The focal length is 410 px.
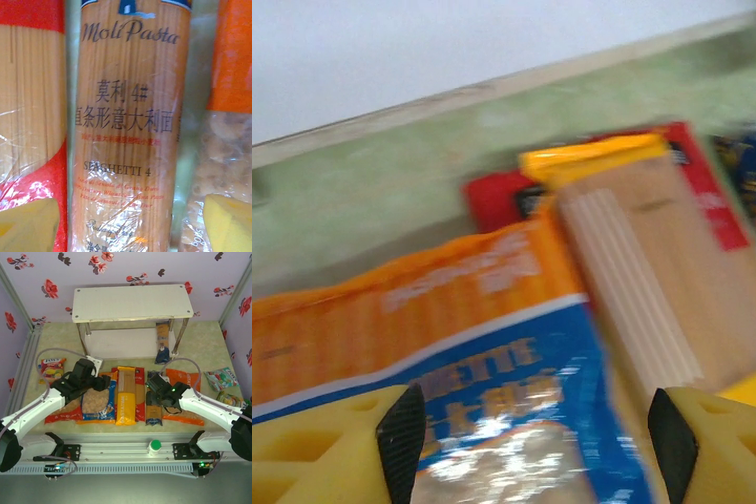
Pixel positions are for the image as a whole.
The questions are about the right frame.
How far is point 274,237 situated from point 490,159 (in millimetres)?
144

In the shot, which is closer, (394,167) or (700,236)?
(700,236)

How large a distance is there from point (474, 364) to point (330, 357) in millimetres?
70

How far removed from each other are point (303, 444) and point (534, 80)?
0.227 m

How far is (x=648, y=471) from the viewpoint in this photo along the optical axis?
18.2cm

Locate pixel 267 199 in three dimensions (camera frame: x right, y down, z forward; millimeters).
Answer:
(-146, -33, 265)

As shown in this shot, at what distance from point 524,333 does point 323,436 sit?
0.405ft

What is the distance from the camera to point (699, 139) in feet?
1.022

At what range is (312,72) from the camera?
0.731 ft

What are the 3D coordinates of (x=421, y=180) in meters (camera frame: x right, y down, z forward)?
(-0.054, -0.048, 0.279)

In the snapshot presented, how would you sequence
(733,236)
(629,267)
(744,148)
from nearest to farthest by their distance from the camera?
(629,267), (733,236), (744,148)

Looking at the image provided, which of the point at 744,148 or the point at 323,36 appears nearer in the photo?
the point at 323,36

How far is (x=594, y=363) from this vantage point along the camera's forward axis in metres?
0.192

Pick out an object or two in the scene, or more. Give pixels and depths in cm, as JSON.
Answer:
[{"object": "blue-and-orange pillow bag", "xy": [440, 357], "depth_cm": 18.4}]

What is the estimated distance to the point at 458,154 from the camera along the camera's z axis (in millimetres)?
288

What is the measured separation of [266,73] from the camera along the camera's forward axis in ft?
0.722

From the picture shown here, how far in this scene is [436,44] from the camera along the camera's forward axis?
0.237 meters

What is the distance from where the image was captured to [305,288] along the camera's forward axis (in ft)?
0.813
